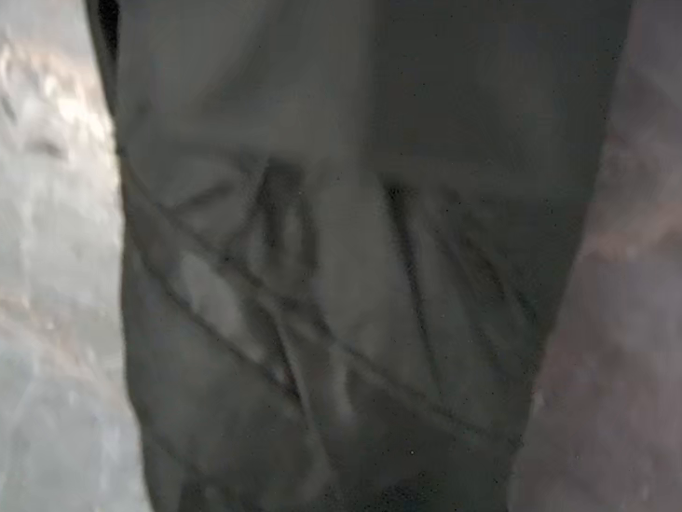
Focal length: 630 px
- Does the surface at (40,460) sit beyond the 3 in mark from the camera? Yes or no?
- Yes.
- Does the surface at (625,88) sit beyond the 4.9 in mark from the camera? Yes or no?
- No.
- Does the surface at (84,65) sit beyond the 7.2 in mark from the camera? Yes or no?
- No.
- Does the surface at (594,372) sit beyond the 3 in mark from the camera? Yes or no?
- Yes.
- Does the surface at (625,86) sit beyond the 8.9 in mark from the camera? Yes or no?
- No.
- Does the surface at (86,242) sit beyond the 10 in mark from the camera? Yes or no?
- No.
